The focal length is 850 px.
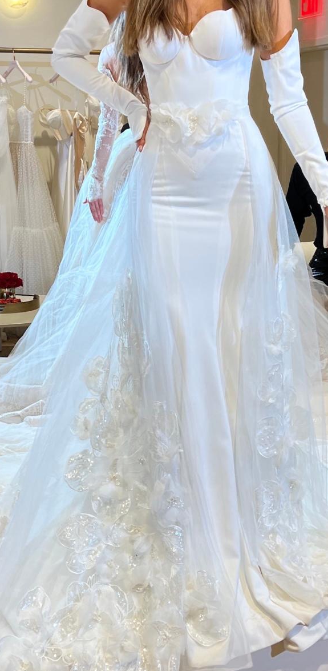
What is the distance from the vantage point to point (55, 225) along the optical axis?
18.2ft

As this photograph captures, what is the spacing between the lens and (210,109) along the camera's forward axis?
1.76m

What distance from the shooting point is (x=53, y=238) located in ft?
18.1

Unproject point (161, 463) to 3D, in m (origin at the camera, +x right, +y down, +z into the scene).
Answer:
(-0.01, 0.26, 1.77)

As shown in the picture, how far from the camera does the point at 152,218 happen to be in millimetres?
1779

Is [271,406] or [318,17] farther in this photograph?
[318,17]

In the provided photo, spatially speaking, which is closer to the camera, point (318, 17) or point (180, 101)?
point (180, 101)

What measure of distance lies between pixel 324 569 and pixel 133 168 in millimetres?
981

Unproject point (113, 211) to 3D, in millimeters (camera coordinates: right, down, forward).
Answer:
(-120, -298, 2039)

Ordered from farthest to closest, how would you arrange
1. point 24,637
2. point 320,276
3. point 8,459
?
point 320,276
point 8,459
point 24,637

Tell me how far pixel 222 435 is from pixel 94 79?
82 cm

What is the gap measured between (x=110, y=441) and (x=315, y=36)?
4.99 meters

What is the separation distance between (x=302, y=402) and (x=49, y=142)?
4318 mm

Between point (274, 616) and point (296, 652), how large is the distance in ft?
0.37

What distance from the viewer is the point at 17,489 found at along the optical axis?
1972mm

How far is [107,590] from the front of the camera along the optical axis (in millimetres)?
1777

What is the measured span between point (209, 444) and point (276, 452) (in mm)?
163

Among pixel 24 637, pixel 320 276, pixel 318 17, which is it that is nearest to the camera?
pixel 24 637

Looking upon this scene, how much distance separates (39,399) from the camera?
128 inches

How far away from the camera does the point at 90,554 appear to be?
1.79 meters

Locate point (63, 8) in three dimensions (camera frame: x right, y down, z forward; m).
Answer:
(-0.69, -2.23, 5.76)

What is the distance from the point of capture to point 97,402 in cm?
182

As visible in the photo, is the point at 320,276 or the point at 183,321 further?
the point at 320,276
